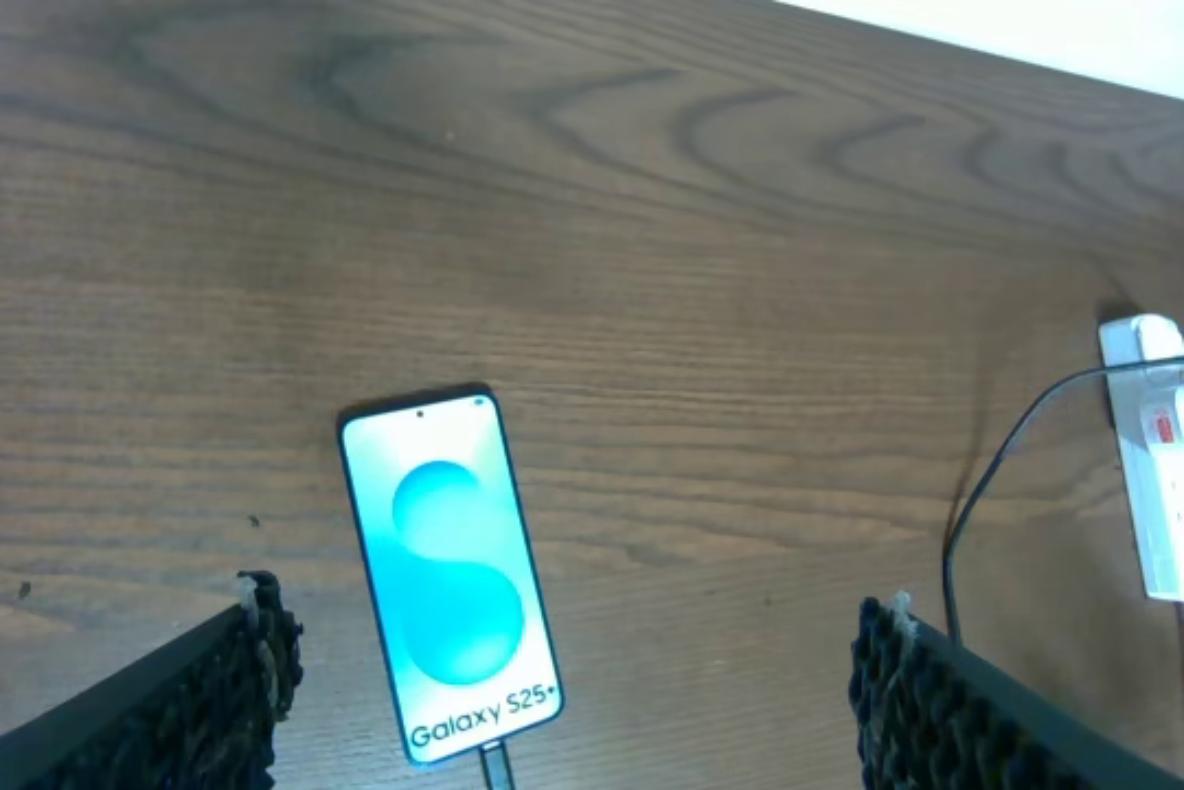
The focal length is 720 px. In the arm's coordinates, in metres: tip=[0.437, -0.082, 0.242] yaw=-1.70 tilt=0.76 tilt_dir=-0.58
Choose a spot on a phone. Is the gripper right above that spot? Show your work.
Phone: pixel (448, 576)
Spot straight below the gripper: (370, 576)
Error right in the picture ≈ 0.033 m
Error up in the picture ≈ 0.000 m
Picture right, in the arm's axes = (cos(yaw), sin(yaw)) = (cos(-1.70), sin(-1.70)) = (-0.129, -0.992)
Picture up, in the arm's axes = (-sin(yaw), cos(yaw)) = (0.992, -0.129)
Move = error right * picture right + error up * picture up = 0.033 * (-0.129, -0.992) + 0.000 * (0.992, -0.129) = (-0.004, -0.033) m
Goal = tip + move = (0.437, -0.082) + (-0.004, -0.033) = (0.433, -0.115) m
Distance to move = sqrt((-0.004)^2 + (-0.033)^2) = 0.033 m
Lined up (within 0.02 m)? 0.033 >= 0.02, so no
